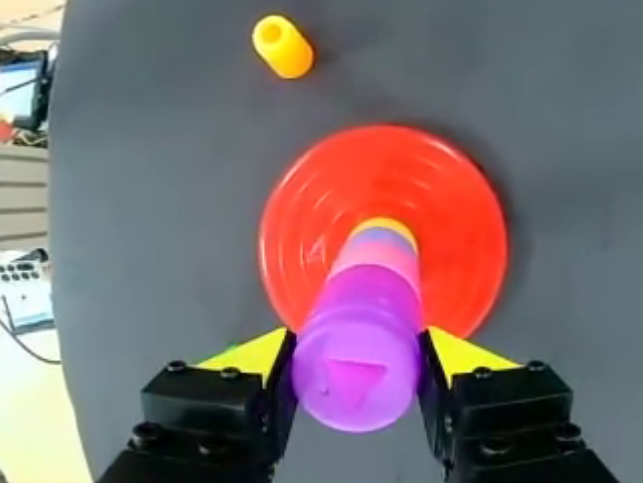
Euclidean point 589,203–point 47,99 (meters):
1.031
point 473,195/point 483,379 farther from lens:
point 473,195
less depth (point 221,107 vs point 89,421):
point 221,107
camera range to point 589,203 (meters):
0.262
